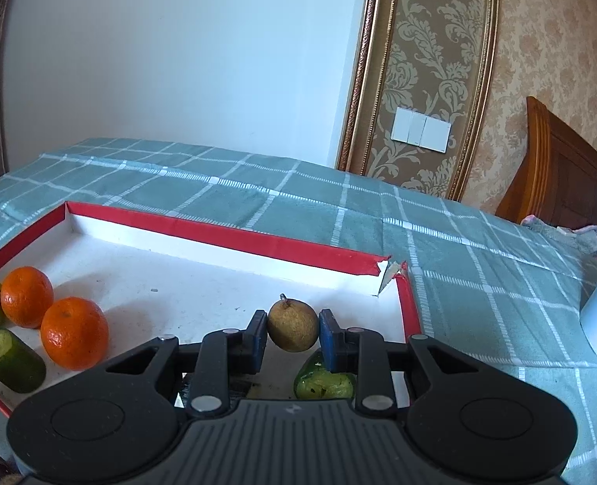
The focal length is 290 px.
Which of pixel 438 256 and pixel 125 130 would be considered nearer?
pixel 438 256

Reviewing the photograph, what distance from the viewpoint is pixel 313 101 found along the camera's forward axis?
0.720 m

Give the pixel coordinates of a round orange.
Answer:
(26, 296)

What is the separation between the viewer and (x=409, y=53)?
579mm

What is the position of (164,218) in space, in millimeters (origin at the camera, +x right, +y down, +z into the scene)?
(-111, -20, 224)

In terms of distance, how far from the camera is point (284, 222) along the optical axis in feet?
1.046

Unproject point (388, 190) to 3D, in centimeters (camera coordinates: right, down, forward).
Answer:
(15.3, -8.9, 47.2)

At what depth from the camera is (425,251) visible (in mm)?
312

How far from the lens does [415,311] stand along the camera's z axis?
0.171 metres

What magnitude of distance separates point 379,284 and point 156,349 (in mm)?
178

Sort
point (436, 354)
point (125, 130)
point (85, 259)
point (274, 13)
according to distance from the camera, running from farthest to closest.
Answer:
1. point (125, 130)
2. point (274, 13)
3. point (85, 259)
4. point (436, 354)

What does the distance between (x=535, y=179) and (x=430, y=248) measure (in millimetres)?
723

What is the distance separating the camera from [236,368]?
0.286 ft

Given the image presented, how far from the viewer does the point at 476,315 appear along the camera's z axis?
226mm

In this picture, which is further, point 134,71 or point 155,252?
point 134,71

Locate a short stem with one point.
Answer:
[283, 297]

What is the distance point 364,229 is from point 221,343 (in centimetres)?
27.3

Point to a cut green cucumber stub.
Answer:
(13, 359)

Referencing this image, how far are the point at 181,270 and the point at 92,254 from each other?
9.2 centimetres

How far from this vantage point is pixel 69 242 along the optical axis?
0.219m
